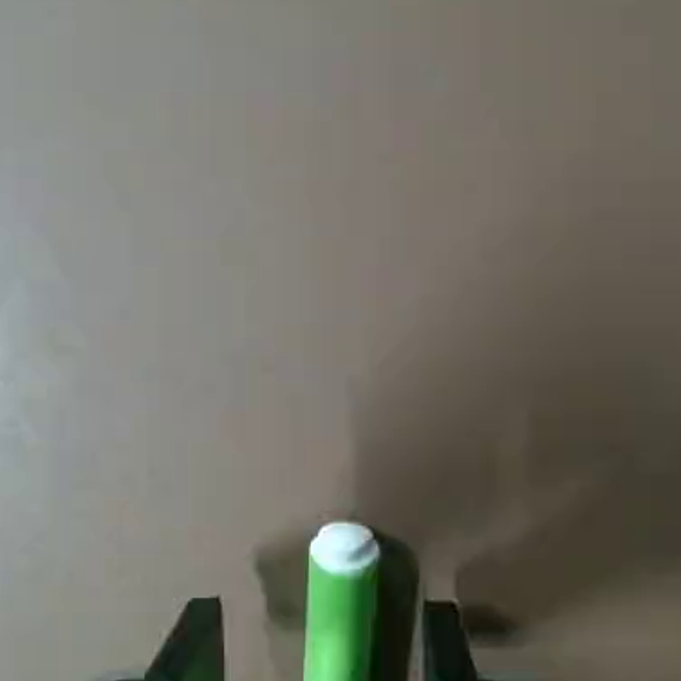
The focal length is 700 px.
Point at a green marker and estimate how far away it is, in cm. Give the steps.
Position in the image: (344, 551)
Endpoints: (303, 667), (367, 670)
Span in pixels = √((367 − 303)² + (670 − 667)²) = 64 px
Actual span ≈ 1.4 cm
Distance from the camera = focal length × actual span ÷ span in pixels = 700 × 1.4 ÷ 64 = 15.3 cm
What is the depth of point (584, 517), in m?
0.15
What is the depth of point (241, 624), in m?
0.17
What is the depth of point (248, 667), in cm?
17.2
